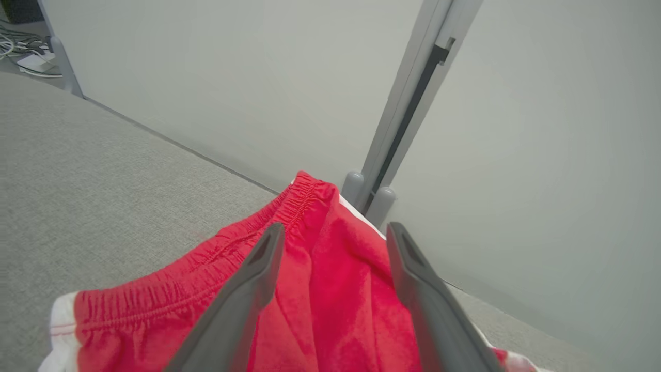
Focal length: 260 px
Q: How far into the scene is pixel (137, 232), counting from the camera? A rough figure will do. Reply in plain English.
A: Approximately 19 cm.
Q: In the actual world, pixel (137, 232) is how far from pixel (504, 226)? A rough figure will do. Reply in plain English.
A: Around 53 cm.
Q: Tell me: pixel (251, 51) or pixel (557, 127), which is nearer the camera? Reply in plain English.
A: Pixel (557, 127) is nearer.
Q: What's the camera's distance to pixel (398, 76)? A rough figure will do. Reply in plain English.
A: 40 cm from the camera.
